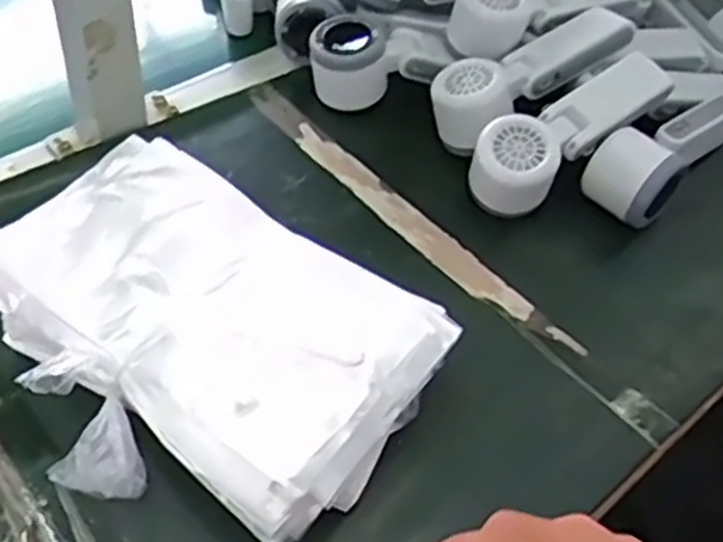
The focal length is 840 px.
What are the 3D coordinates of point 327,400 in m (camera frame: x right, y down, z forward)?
(-0.017, 0.067, 0.431)

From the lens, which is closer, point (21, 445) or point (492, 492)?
point (21, 445)

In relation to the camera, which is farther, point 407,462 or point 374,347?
point 407,462

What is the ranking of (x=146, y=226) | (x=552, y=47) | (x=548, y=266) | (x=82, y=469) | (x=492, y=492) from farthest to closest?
(x=552, y=47) > (x=548, y=266) > (x=492, y=492) > (x=146, y=226) > (x=82, y=469)

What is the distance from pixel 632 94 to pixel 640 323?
176 mm

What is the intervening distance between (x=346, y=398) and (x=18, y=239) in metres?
0.201

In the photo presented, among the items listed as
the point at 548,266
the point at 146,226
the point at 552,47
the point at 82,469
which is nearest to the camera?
the point at 82,469

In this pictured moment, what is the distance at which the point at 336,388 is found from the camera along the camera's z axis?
17.10 inches

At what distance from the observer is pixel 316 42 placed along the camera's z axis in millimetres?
640

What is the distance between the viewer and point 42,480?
44.1 cm

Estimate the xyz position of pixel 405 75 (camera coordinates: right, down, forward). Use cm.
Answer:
(3.4, -15.5, 66.3)

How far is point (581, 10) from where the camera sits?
26.73 inches

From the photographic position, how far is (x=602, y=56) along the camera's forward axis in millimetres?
656

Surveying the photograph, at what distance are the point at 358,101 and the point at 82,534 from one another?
1.287 ft

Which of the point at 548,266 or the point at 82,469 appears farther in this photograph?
the point at 548,266

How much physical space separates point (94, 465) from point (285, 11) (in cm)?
40.6

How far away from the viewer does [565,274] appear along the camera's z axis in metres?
0.591

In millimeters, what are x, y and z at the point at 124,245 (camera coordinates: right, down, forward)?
(-136, -15, 476)

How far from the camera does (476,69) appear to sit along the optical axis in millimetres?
626

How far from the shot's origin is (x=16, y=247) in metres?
0.456

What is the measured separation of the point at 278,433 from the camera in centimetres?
41.6

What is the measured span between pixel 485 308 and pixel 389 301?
0.097 m

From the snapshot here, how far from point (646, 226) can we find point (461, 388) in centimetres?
19.0
